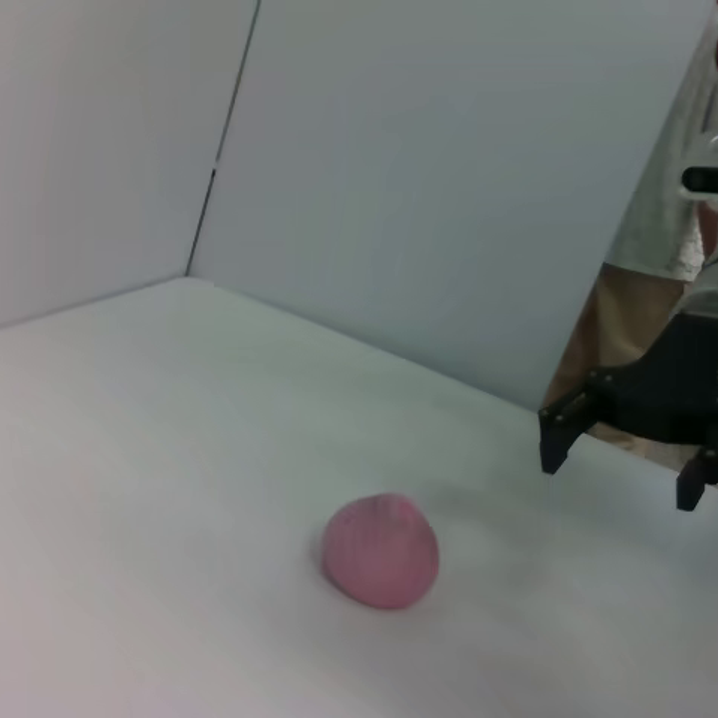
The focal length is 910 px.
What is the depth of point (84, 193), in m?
0.68
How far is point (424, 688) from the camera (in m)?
0.44
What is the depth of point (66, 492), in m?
0.49
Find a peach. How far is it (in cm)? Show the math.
Location: (382, 551)
Endpoints: (320, 551), (437, 551)
Size in pixels = 437 − 320 = 117 px
Actual size ≈ 6.3 cm
Distance from the camera = focal length × actual size / size in pixels = 910 × 6.3 / 117 = 49.0 cm
